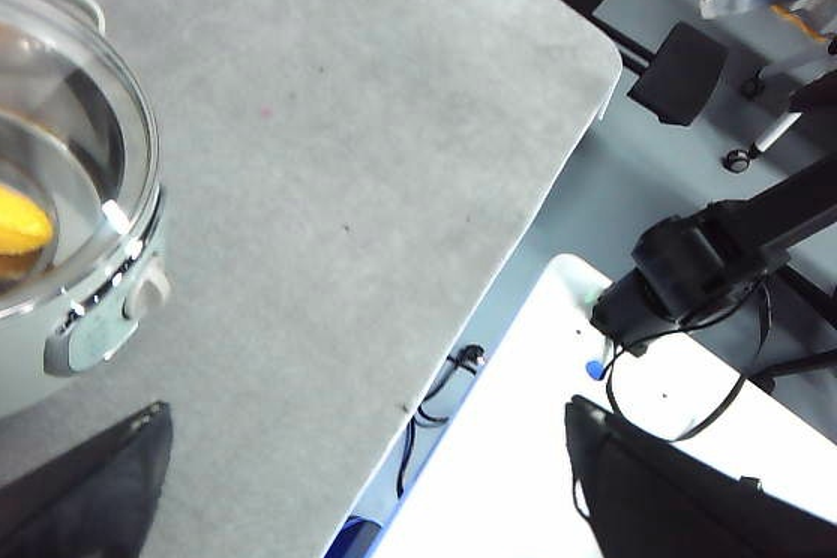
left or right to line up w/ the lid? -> Left
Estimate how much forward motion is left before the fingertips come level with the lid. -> 333 mm
